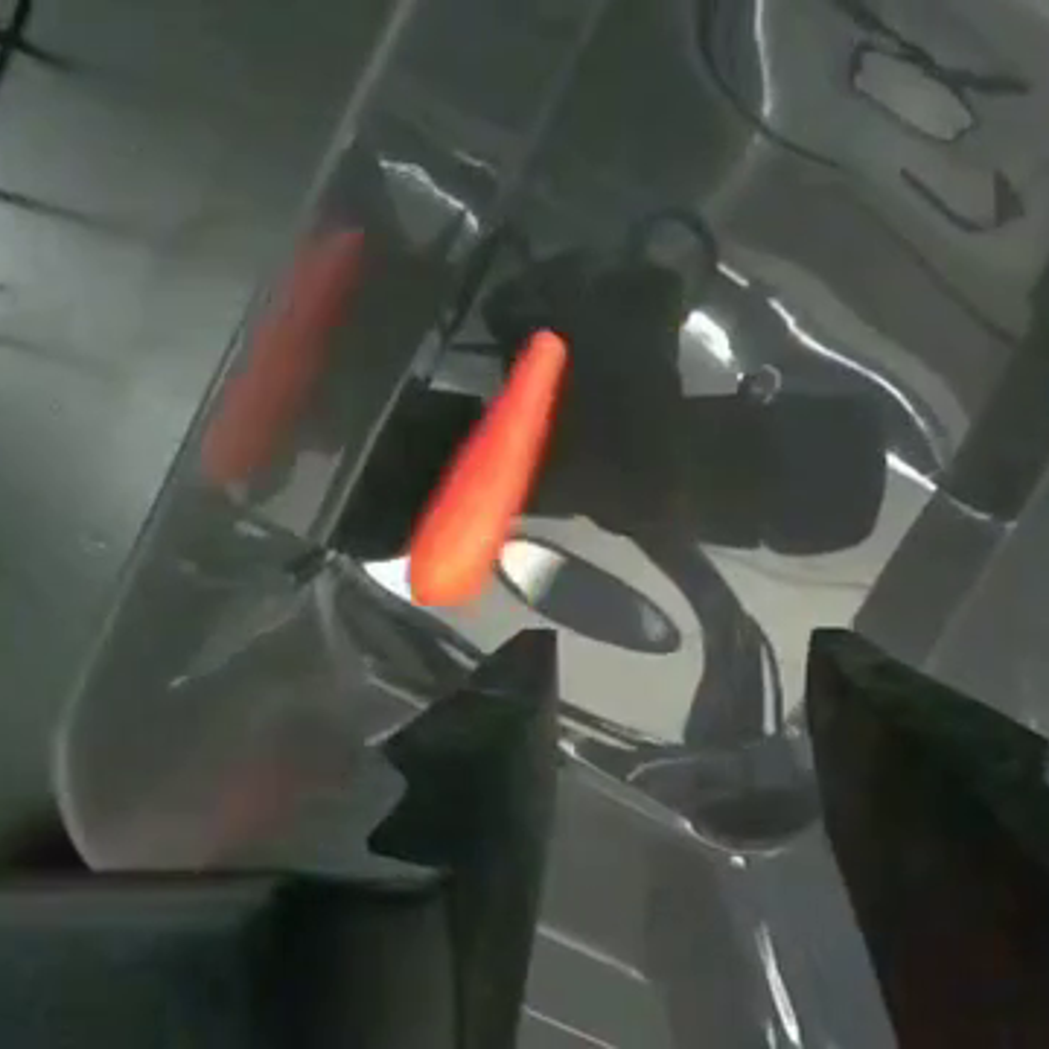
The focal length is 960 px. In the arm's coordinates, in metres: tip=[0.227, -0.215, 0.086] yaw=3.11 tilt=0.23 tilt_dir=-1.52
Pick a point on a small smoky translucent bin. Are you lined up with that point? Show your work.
Small smoky translucent bin: pixel (651, 438)
Spot straight below the gripper: (675, 551)
Offset right in the picture ≈ -0.006 m
Offset up in the picture ≈ 0.023 m
Picture right, in the arm's axes = (cos(yaw), sin(yaw)) = (cos(3.11), sin(3.11)) = (-1.000, 0.032)
Picture up, in the arm's axes = (-sin(yaw), cos(yaw)) = (-0.032, -1.000)
Move = offset right × picture right + offset up × picture up = -0.006 × (-1.000, 0.032) + 0.023 × (-0.032, -1.000) = (0.005, -0.023) m
New position = tip + move = (0.227, -0.215) + (0.005, -0.023) = (0.232, -0.238) m
Distance to move = √(0.005² + (-0.023)²) = 0.024 m
Lined up (within 0.02 m)? 0.024 ≥ 0.02, so no
